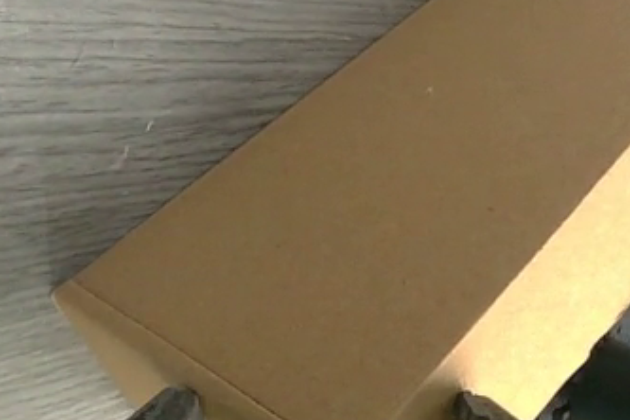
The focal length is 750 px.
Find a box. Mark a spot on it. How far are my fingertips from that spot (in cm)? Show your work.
Where the fingertips would meet: at (327, 407), depth ≈ 14.9 cm
Box: at (453, 216), depth ≈ 16.2 cm
Forward = object depth - fingertip depth = 16.2 - 14.9 = 1.3 cm
Right of the fingertips ≈ 2.7 cm
Down from the fingertips ≈ -4.0 cm
Total distance = √(forward² + right² + down²) = √(1.3² + 2.7² + (-4.0)²) = 5.0 cm
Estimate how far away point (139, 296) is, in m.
0.165
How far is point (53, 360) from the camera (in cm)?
18.3
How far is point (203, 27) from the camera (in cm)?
17.9
